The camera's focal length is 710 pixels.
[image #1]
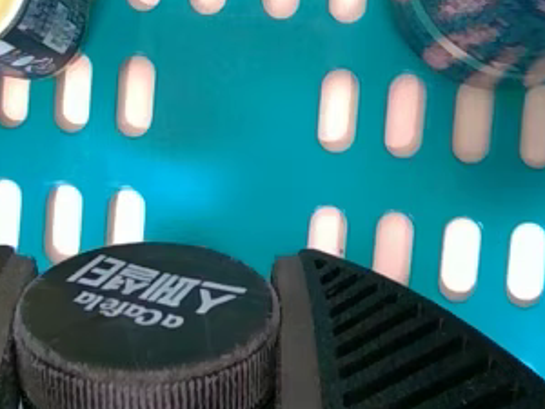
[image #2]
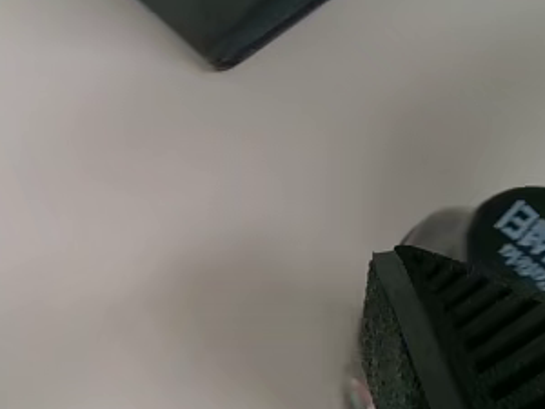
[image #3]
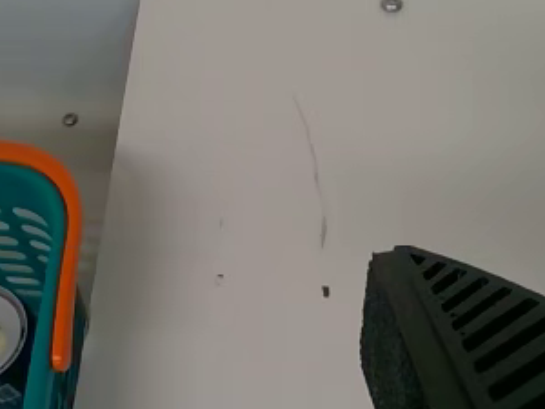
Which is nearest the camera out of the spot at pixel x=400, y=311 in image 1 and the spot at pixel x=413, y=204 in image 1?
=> spot at pixel x=400, y=311 in image 1
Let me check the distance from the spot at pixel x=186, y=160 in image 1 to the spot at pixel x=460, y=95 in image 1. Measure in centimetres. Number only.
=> 7.5
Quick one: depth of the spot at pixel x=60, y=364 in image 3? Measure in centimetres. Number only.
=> 30.1
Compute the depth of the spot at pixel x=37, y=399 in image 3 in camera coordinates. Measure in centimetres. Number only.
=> 29.4
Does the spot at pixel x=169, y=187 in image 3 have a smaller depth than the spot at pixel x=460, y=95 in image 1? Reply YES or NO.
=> NO
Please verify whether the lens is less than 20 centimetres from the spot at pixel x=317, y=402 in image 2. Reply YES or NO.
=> NO
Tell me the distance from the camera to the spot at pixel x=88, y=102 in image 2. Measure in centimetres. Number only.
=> 38.0
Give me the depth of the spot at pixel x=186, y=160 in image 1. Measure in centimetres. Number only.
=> 19.3
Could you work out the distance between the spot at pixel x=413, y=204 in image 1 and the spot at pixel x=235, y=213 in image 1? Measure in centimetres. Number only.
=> 4.8
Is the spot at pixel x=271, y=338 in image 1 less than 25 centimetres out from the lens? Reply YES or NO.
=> YES
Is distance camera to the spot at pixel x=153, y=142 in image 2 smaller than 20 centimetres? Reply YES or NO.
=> NO
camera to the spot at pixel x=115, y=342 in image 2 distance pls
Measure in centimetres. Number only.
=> 32.3
